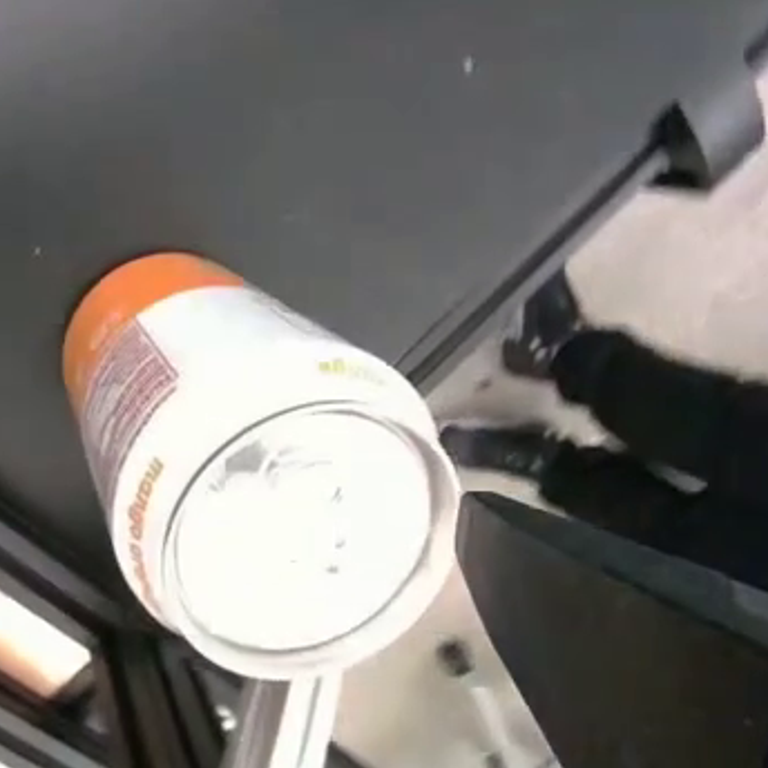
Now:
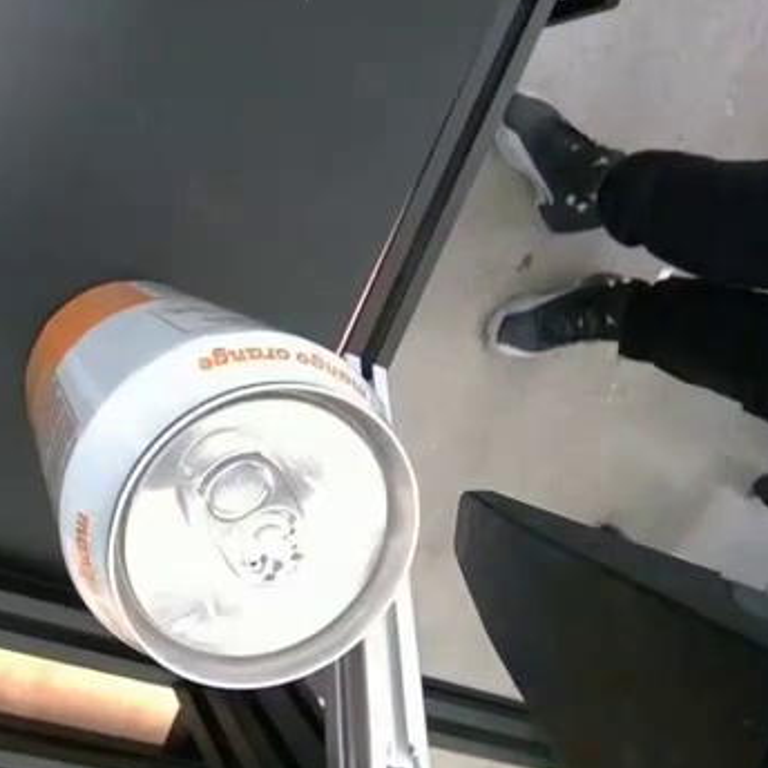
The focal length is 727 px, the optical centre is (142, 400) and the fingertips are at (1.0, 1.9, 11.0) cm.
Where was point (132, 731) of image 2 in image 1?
[25, 675]
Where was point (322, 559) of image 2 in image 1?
[351, 578]
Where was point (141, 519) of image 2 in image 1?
[209, 496]
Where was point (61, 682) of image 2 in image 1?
out of view
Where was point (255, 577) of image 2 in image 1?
[290, 575]
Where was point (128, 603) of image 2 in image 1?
[169, 576]
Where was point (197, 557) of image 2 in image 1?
[250, 544]
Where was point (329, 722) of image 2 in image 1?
[232, 736]
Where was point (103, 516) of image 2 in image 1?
[182, 476]
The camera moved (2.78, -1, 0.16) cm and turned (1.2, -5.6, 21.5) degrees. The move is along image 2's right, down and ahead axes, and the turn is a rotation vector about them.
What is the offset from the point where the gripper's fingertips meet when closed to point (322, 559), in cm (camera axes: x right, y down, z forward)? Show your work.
Match in image 1: (351, 578)
Lens distortion: small
Corrected for the turn = (351, 578) rotated by (-1.2, 5.6, -21.5) degrees = (487, 494)
Disparity in x = 487 - 322 = 165 px
Pixels from centre = 487 - 142 = 345 px
Depth = (focal length * move right - pixels from centre * move ahead) / disparity = (727 * 2.78 - 345 * 0.16) / 165 = (2021.06 - 55.2) / 165 = 1965.86 / 165 = 11.9 cm
Right of the camera = (x - centre x) * depth / focal length = (322 - 142) * 11.9 / 727 = 2.9 cm
Down from the camera = (y - centre y) * depth / focal length = (559 - 400) * 11.9 / 727 = 2.6 cm
From the fingertips = (right, down, depth) - fingertips = (2.9, 2.6, 11.9) - (1.0, 1.9, 11.0) = (1.9, 0.7, 0.9) cm
Between the fingers? maybe
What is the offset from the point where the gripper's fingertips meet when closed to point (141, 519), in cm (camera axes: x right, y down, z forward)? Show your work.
Match in image 1: (209, 496)
Lens distortion: small
Corrected for the turn = (209, 496) rotated by (-1.2, 5.6, -21.5) degrees = (314, 468)
Disparity in x = 314 - 141 = 173 px
Pixels from centre = 314 - 142 = 172 px
Depth = (focal length * move right - pixels from centre * move ahead) / disparity = (727 * 2.78 - 172 * 0.16) / 173 = (2021.06 - 27.52) / 173 = 1993.54 / 173 = 11.5 cm
Right of the camera = (x - centre x) * depth / focal length = (141 - 142) * 11.5 / 727 = 0.0 cm
Down from the camera = (y - centre y) * depth / focal length = (519 - 400) * 11.5 / 727 = 1.9 cm
From the fingertips = (right, down, depth) - fingertips = (0.0, 1.9, 11.5) - (1.0, 1.9, 11.0) = (-1.0, 0.0, 0.5) cm
Between the fingers? maybe
